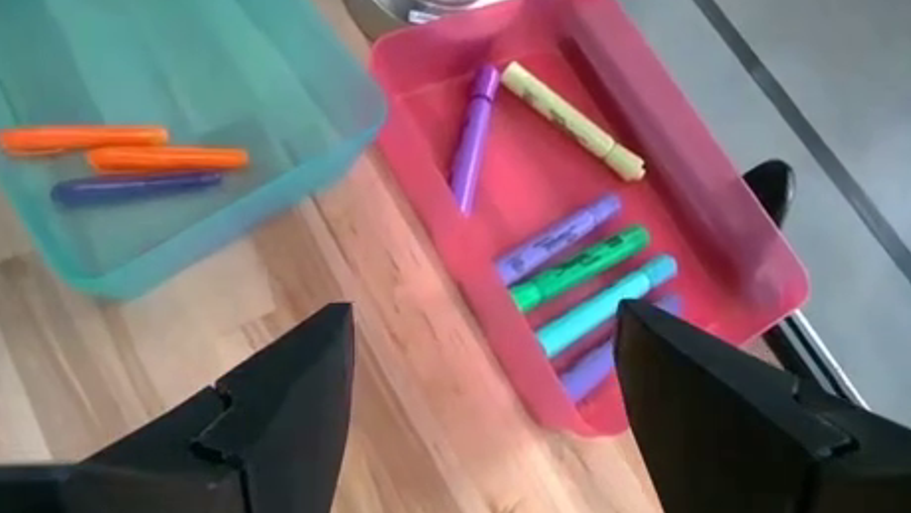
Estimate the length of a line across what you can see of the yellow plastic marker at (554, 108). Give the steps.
Actual size: about 12.1 cm
Edge pixels: (505, 70), (642, 176)
Size in pixels = sqrt((642 - 505)^2 + (176 - 70)^2) = 173 px
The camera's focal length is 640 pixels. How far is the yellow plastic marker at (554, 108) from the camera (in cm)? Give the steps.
Depth = focal length * actual size / size in pixels = 640 * 12.1 / 173 = 44.8 cm
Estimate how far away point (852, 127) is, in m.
1.765
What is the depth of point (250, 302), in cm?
35.9
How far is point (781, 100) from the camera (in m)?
1.735
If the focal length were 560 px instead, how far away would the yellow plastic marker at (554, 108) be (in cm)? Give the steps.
Depth = focal length * actual size / size in pixels = 560 * 12.1 / 173 = 39.2 cm
